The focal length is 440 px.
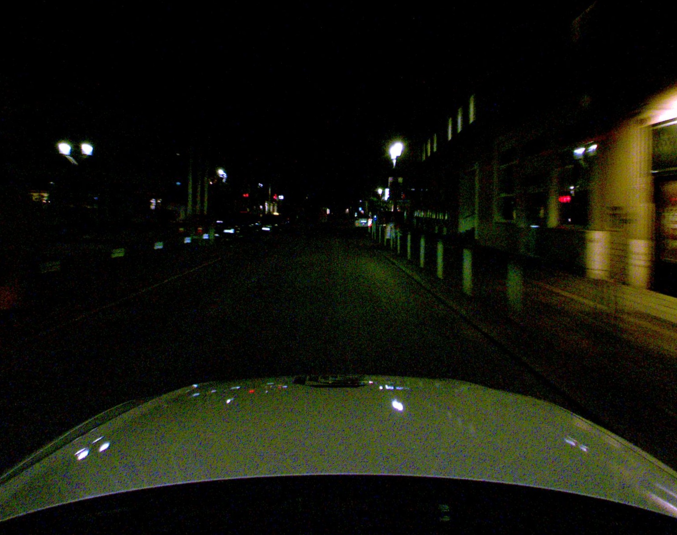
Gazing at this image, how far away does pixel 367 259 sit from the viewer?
14687 millimetres

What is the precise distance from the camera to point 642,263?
8.78 metres

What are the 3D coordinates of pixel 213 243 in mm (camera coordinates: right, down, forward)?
(-5631, -1096, 19511)

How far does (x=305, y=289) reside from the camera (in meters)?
8.81

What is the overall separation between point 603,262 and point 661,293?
6.28 ft

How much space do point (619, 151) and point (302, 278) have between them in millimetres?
7367

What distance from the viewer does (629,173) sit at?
8955 millimetres

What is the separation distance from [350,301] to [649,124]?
6.62m

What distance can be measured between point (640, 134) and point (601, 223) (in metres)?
2.26

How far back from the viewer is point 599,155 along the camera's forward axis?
999 centimetres

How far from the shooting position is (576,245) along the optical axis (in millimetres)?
10703

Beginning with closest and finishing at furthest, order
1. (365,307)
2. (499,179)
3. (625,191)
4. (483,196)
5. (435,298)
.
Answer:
(365,307) → (435,298) → (625,191) → (499,179) → (483,196)

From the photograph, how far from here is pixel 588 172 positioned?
430 inches

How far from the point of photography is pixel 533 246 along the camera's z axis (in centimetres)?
1474

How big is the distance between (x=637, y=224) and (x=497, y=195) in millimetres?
8860

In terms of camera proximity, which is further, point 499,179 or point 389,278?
point 499,179

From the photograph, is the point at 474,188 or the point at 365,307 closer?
the point at 365,307

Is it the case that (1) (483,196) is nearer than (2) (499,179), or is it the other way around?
(2) (499,179)

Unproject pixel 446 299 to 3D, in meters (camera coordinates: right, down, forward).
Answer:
(1.85, 0.51, 7.73)

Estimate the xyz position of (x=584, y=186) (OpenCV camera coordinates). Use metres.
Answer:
(6.19, -2.05, 11.07)

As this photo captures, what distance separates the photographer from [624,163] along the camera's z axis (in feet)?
29.9

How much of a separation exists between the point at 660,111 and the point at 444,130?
68.4 ft

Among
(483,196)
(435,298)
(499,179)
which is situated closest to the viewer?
(435,298)
